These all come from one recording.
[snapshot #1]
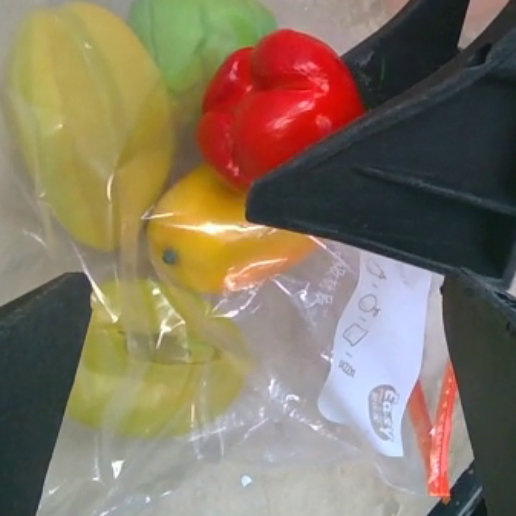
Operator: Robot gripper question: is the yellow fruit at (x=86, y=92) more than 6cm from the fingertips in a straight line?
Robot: Yes
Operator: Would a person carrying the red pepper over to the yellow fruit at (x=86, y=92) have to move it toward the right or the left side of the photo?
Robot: Left
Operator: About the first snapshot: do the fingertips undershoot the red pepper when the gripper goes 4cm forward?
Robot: Yes
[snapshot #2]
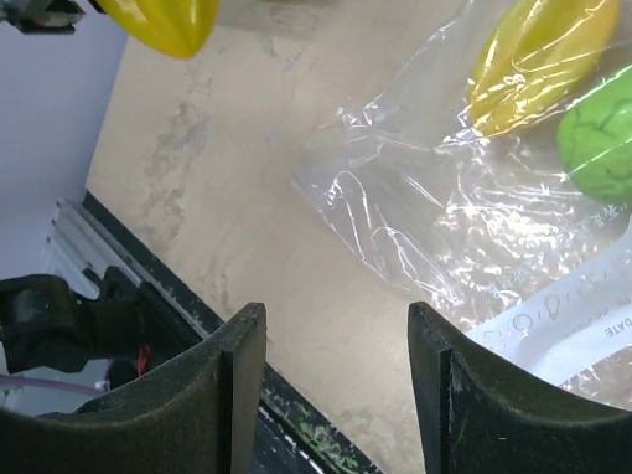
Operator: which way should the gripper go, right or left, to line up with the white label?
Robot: Right
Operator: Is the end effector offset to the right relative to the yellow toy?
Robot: No
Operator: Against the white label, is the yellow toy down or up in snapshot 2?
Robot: Up
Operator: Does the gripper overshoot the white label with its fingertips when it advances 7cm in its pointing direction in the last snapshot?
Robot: Yes
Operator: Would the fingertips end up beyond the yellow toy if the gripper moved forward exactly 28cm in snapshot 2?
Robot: Yes
